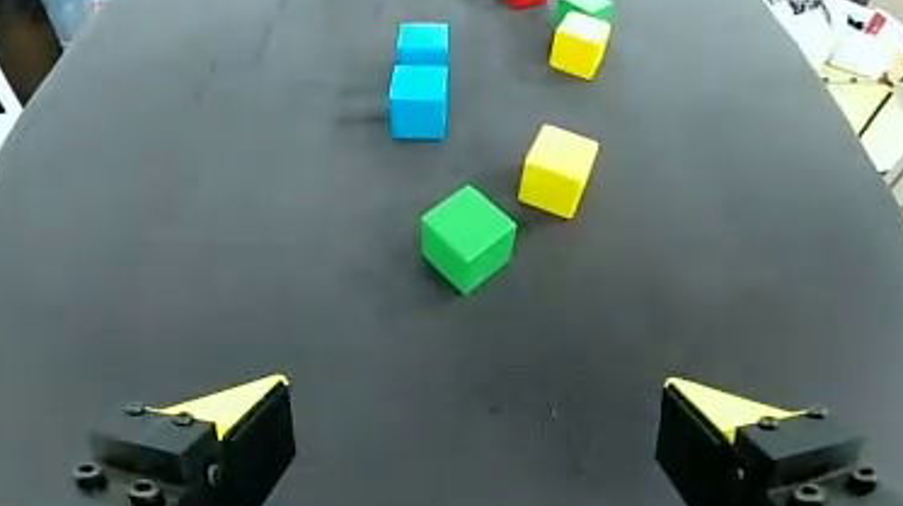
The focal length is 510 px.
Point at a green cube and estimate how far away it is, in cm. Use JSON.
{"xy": [468, 236], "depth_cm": 21.6}
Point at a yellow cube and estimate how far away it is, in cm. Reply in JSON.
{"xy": [560, 158], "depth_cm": 24.7}
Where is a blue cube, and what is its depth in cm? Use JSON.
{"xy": [420, 90], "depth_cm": 27.2}
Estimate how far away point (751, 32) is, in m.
0.404
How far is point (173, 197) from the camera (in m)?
0.253
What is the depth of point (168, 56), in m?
0.334
